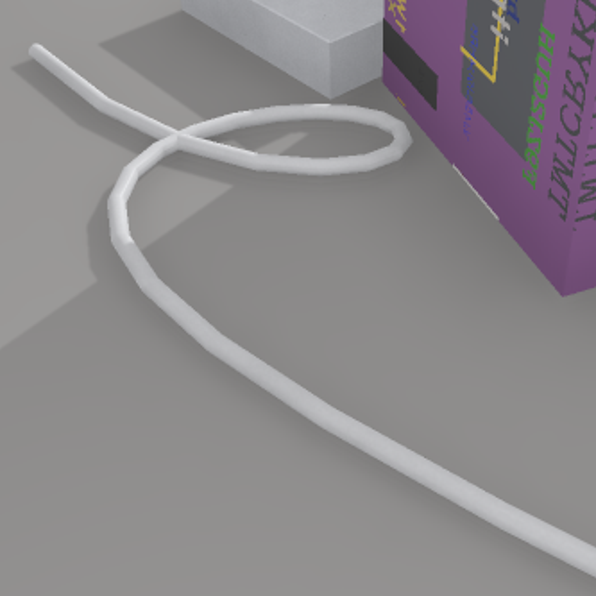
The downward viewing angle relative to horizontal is 43°.
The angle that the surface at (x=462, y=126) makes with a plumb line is 0°.
